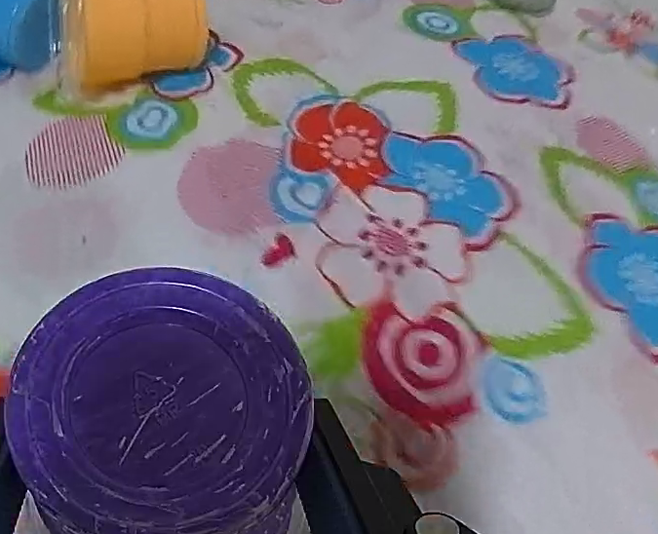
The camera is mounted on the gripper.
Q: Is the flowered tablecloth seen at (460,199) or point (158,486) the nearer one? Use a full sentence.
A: For the flowered tablecloth seen at (460,199) versus point (158,486), closer to the camera is point (158,486).
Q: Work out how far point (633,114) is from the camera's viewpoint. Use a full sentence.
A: Point (633,114) lies at roughly 353 mm from the camera.
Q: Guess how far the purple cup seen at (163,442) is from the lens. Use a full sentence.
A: The camera depth at the purple cup seen at (163,442) is 87 mm.
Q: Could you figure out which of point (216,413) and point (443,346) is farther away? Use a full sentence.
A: Between point (216,413) and point (443,346), the one lying at greater depth is point (443,346).
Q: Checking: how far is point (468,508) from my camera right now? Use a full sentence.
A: Along the camera's viewing axis, point (468,508) is 185 mm out.
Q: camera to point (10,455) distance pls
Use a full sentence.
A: Point (10,455) appears at a camera distance of 86 mm.
